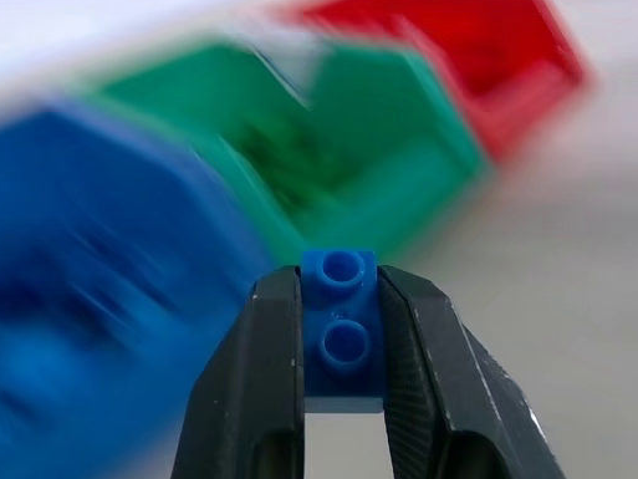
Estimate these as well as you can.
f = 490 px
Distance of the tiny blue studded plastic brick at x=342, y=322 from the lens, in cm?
8.3 cm
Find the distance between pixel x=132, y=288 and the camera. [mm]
200 mm
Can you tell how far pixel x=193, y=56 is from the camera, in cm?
27.1 cm
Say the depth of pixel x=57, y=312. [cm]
20.1 cm
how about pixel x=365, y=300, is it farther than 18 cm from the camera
no
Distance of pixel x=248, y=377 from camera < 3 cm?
no
